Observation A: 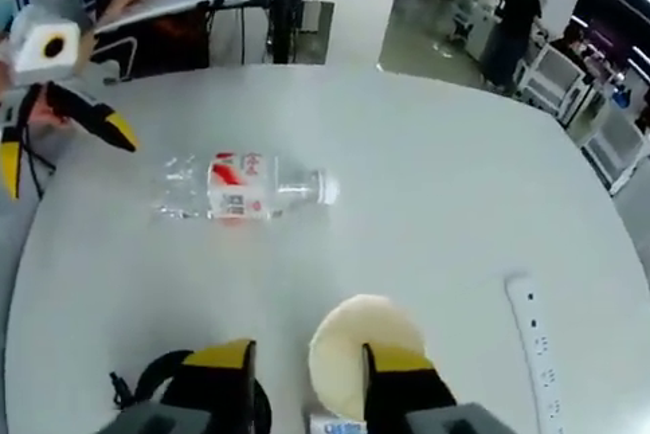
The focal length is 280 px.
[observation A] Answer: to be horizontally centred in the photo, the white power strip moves left.
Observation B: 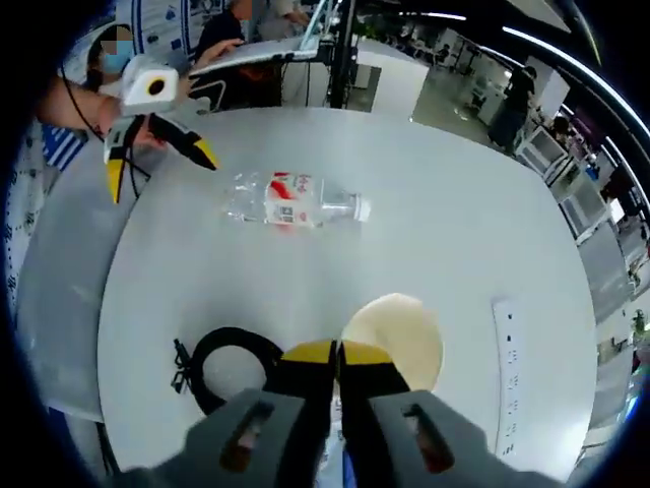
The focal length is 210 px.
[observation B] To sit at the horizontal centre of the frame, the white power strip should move left.
